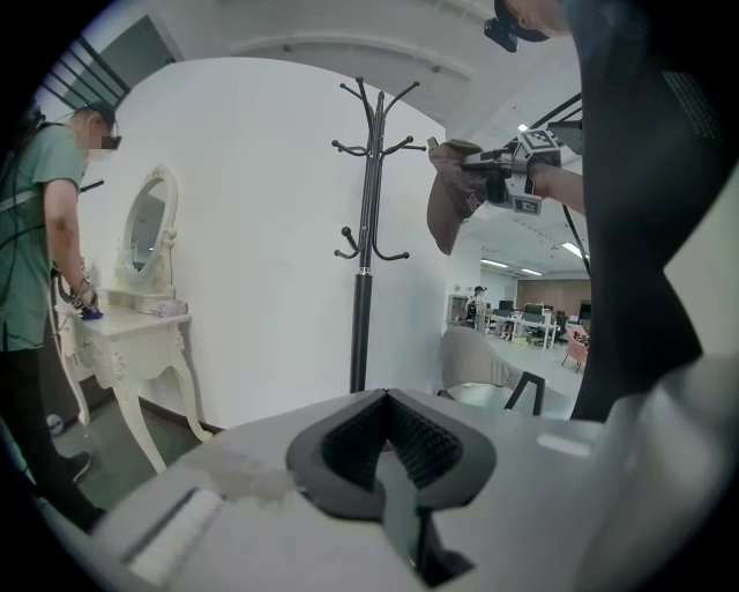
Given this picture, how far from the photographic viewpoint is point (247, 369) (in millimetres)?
648

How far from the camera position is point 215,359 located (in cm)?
61.5

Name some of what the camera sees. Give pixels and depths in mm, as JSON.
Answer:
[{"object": "stand", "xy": [367, 232], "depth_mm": 433}, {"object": "cap", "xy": [450, 195], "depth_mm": 303}]

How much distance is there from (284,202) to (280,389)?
82.3 cm

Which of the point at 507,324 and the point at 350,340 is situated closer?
the point at 350,340

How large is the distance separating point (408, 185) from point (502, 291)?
5745mm

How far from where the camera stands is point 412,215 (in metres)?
0.76

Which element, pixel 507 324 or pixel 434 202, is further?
pixel 507 324

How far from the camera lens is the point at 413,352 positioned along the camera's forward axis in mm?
766

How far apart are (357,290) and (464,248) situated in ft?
14.10

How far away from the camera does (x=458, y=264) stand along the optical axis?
3867 mm

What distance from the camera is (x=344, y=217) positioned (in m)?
0.71

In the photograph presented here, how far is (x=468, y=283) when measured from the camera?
388.6 cm

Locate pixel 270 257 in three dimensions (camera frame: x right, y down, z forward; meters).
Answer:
(-0.424, -0.174, 0.659)

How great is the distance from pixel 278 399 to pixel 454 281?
158.21 inches

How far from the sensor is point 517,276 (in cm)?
496.2

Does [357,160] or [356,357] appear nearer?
[356,357]

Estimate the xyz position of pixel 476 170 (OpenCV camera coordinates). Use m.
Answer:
(0.215, -0.266, 0.281)
